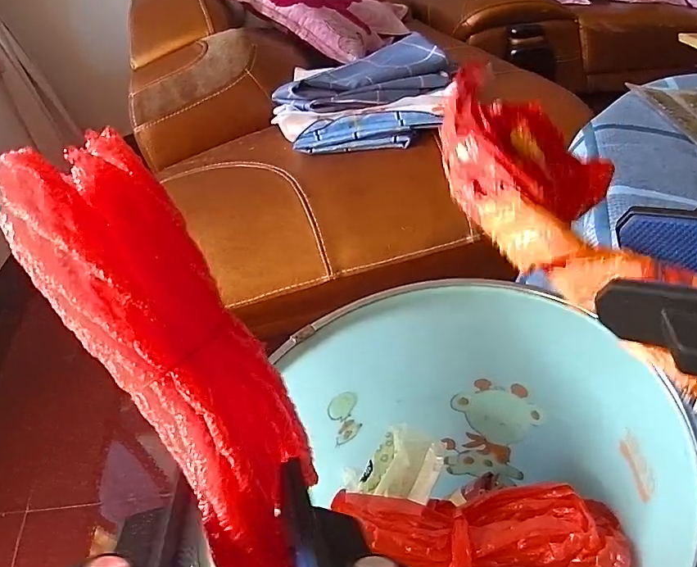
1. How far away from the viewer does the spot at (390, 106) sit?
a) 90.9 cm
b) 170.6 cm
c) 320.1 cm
a
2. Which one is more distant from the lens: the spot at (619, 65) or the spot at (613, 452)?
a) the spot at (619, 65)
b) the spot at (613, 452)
a
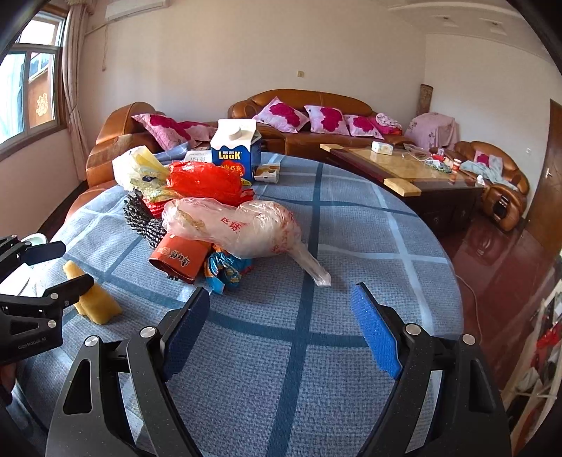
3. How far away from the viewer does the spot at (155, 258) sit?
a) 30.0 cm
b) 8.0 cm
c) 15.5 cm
c
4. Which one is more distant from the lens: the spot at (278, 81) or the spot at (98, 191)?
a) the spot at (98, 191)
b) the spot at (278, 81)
b
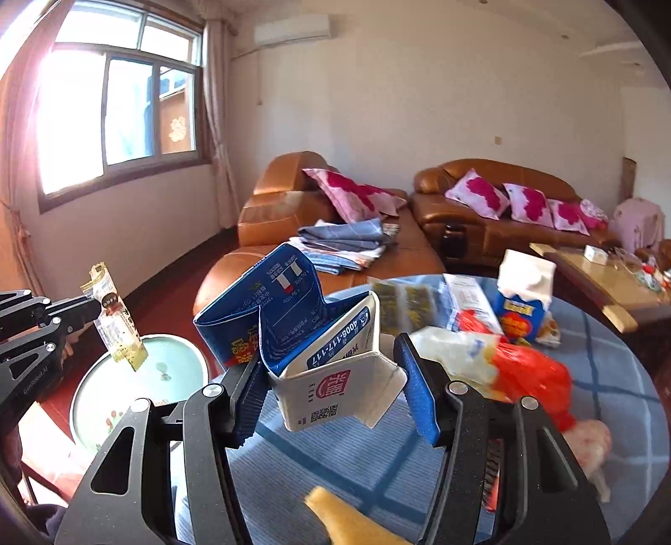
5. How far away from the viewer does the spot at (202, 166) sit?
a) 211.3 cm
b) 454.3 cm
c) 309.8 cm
a
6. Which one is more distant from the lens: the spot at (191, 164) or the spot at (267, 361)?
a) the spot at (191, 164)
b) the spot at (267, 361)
a
